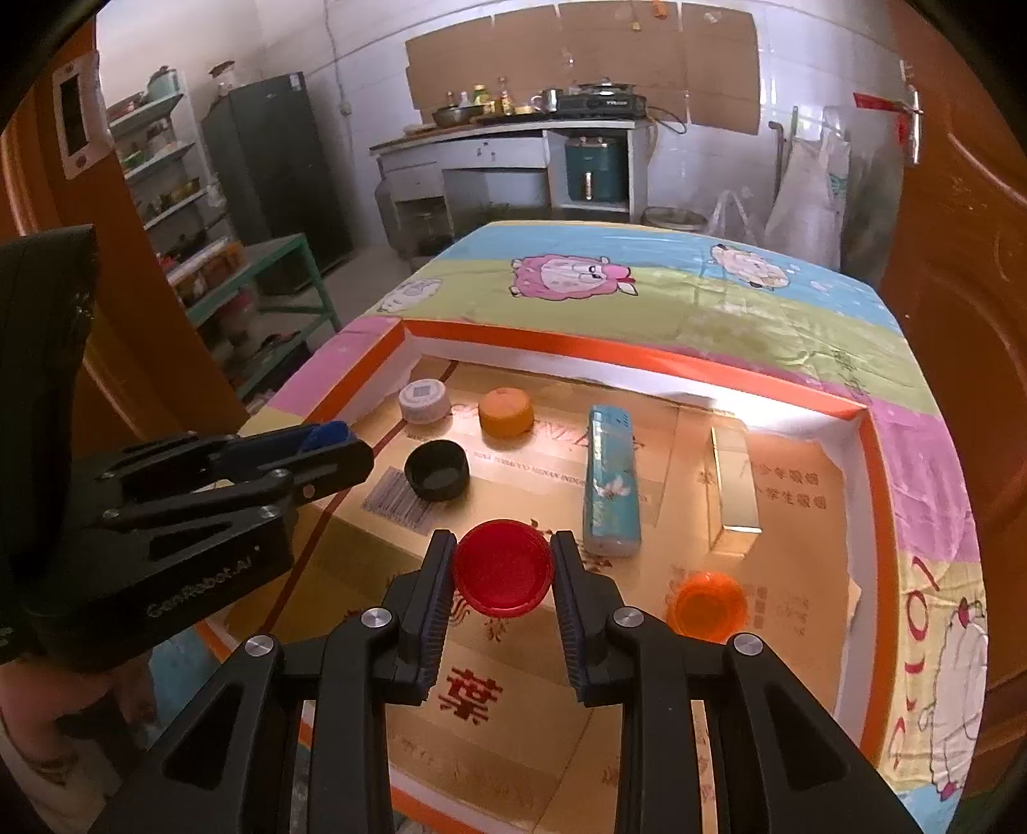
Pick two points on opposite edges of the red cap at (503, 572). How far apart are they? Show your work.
True size ≈ 3.0 cm
Endpoints: (503, 519), (503, 618)
Apparent size = 618 - 519 = 99 px
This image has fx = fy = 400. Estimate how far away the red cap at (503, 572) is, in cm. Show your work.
Distance from the camera = focal length · true size / apparent size = 400 · 3.0 / 99 = 12.1 cm
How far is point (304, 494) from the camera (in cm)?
12.6
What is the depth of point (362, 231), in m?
2.38
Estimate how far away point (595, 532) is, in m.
0.15
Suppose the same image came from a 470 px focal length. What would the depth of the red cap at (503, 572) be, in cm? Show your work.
Distance from the camera = focal length · true size / apparent size = 470 · 3.0 / 99 = 14.2 cm
